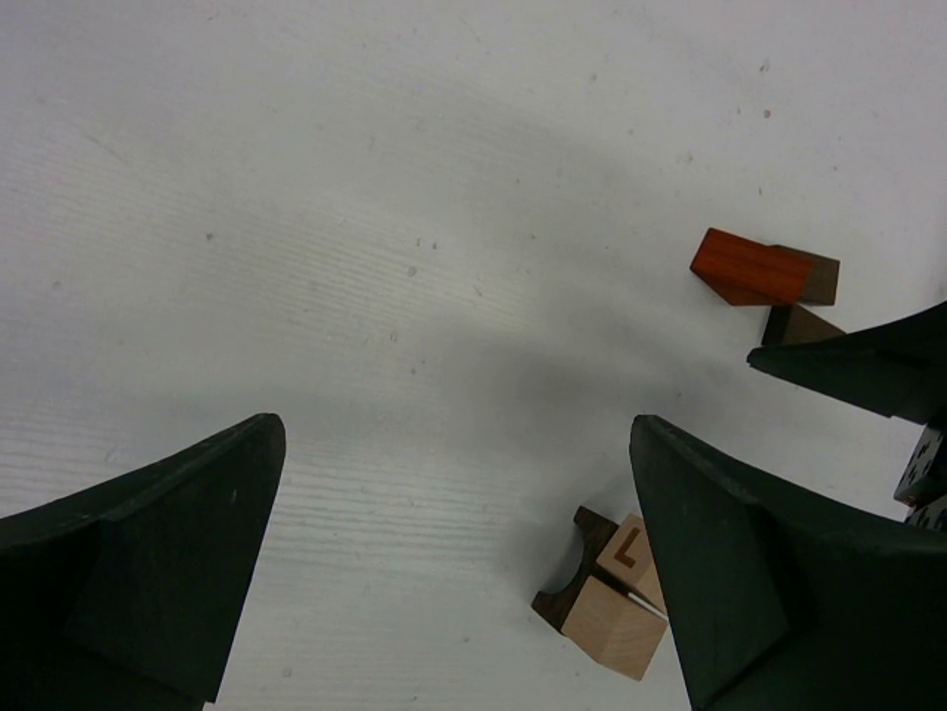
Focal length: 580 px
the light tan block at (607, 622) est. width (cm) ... 4.1
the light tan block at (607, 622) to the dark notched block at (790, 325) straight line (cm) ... 21.4
